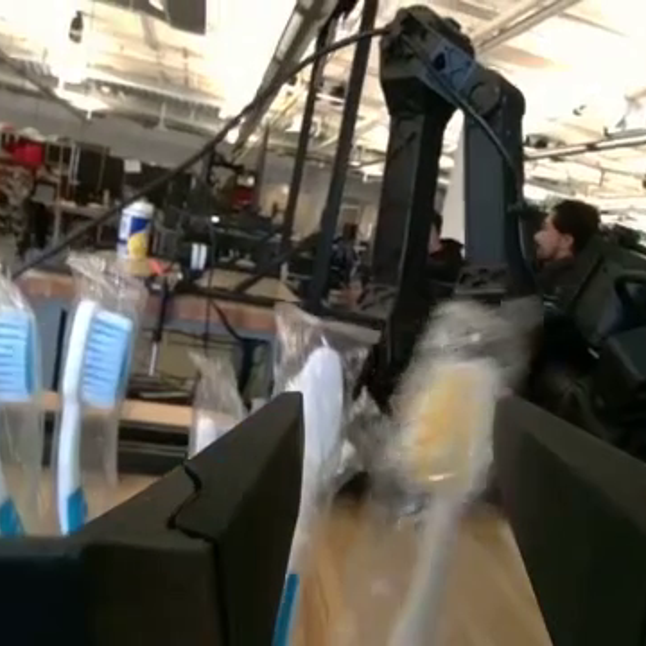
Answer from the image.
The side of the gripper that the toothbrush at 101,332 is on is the left.
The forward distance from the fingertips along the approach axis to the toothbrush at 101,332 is 5.8 centimetres.
